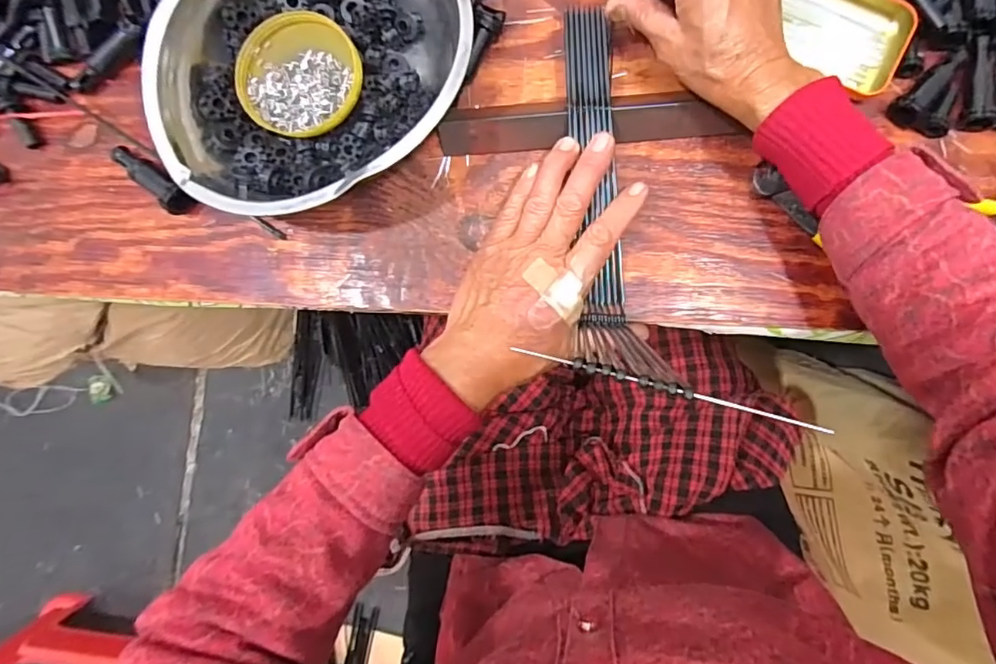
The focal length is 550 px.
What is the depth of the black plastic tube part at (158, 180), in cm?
38.8
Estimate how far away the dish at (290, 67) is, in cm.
37.7
